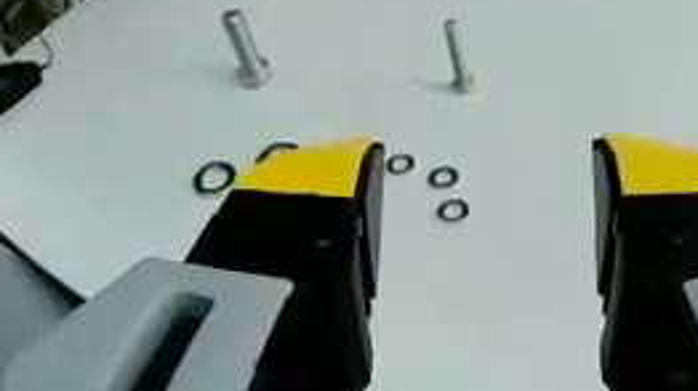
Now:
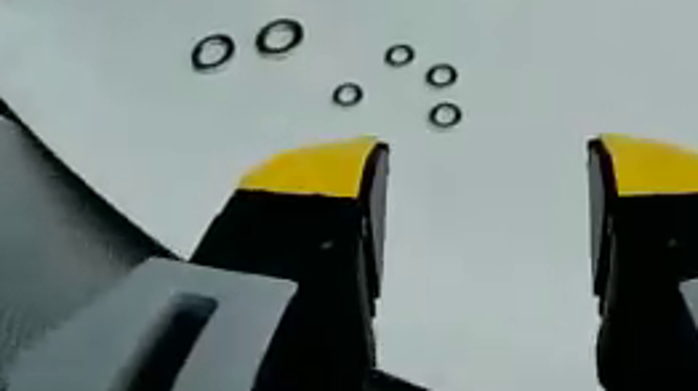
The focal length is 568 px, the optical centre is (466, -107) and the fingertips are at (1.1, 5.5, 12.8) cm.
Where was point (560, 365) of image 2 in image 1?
out of view
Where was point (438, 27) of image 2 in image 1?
[433, 136]
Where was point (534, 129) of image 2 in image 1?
[536, 211]
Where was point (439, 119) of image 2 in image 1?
[445, 215]
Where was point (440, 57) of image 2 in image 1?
[440, 161]
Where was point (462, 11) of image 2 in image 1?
[453, 118]
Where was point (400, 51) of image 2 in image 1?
[401, 160]
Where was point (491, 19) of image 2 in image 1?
[481, 121]
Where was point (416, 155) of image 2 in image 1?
[420, 248]
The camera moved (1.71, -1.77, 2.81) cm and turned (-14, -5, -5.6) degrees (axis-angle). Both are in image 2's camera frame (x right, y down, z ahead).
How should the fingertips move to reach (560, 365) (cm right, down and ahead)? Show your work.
Same point in image 1: out of view, so can't triangulate
Depth by eye ≈ 18.0 cm
Right of the camera ≈ 4.1 cm
Down from the camera ≈ 20.6 cm
From the fingertips = (right, down, depth) - fingertips = (4.1, 20.6, 18.0) - (1.1, 5.5, 12.8) = (3.0, 15.1, 5.2) cm
Would closing now pinch that exact spot? no
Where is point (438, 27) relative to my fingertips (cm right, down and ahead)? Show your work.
Same point in image 1: (433, 136)
Lens distortion: too large to triangulate
Depth by eye ≈ 36.8 cm
Right of the camera ≈ -1.9 cm
Down from the camera ≈ 8.9 cm
From the fingertips = (right, down, depth) - fingertips = (-1.9, 8.9, 36.8) - (1.1, 5.5, 12.8) = (-3.0, 3.4, 24.0) cm
Would closing now pinch that exact spot? no
